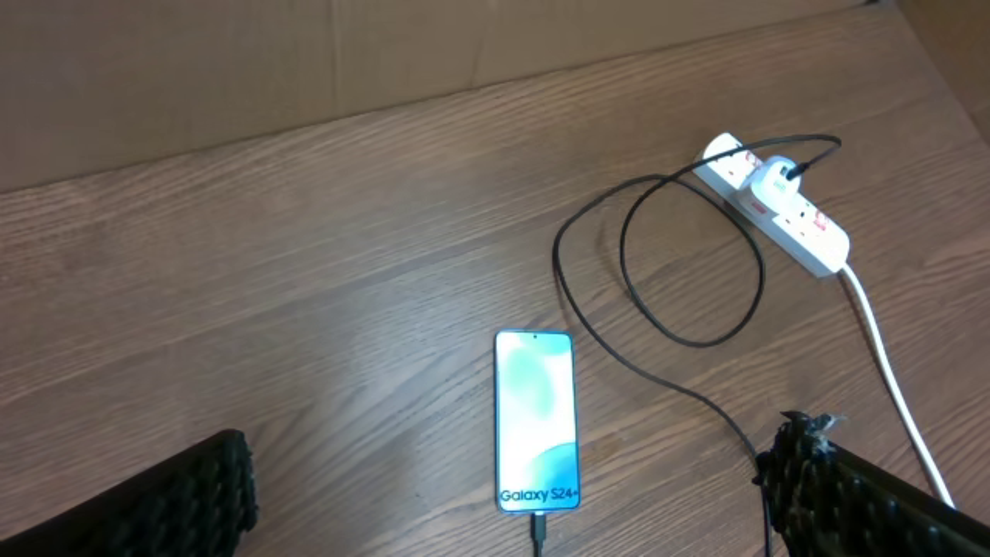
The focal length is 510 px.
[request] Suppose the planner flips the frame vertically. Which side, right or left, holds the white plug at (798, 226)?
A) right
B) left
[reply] A
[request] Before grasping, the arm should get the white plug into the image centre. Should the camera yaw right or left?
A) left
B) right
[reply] B
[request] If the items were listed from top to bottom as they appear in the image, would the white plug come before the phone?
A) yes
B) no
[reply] A
